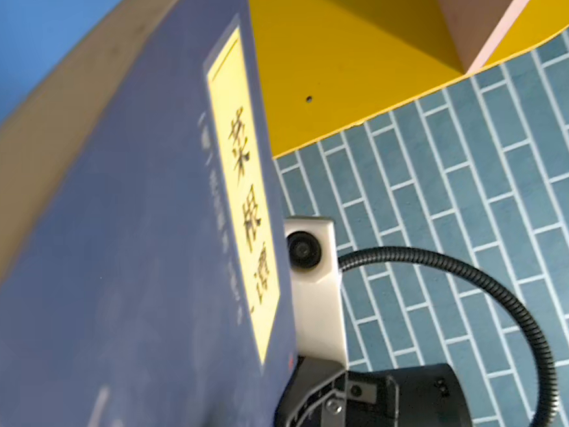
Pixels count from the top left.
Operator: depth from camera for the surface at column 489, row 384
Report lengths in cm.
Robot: 77.5
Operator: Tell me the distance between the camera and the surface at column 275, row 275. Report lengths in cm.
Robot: 15.3
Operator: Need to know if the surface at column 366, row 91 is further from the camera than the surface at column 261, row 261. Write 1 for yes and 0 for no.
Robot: 1
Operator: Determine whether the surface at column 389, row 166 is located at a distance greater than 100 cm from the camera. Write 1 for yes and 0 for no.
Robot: 0
